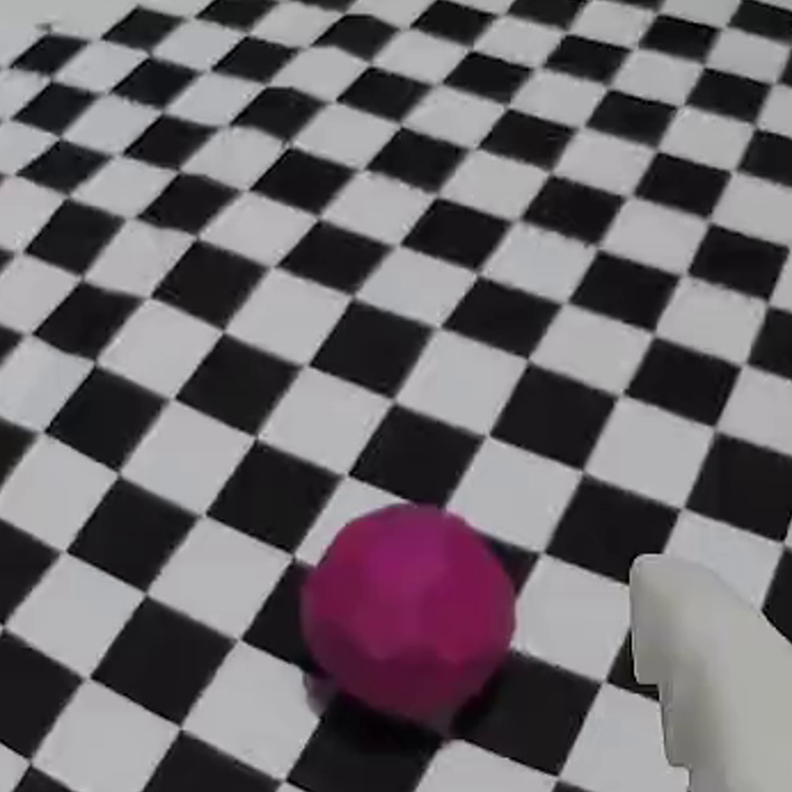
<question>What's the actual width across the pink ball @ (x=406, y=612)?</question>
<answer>about 3 cm</answer>
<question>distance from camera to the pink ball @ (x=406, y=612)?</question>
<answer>about 18 cm</answer>
